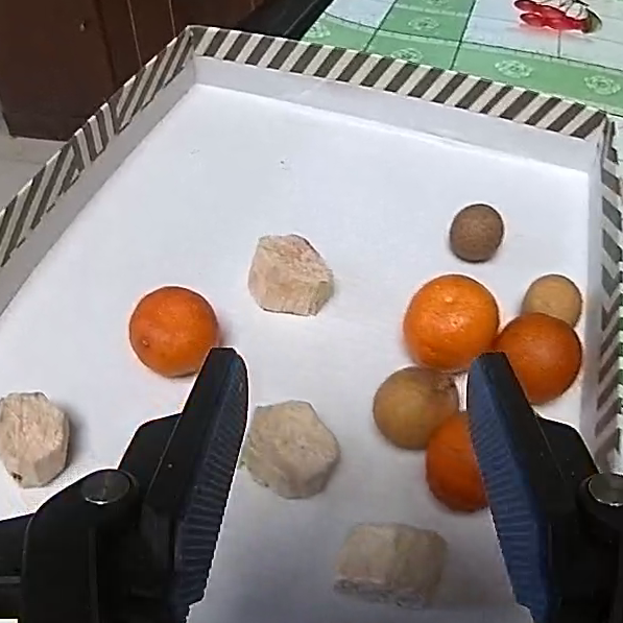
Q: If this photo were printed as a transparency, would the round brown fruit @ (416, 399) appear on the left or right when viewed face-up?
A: right
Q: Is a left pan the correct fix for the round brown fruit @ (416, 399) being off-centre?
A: no
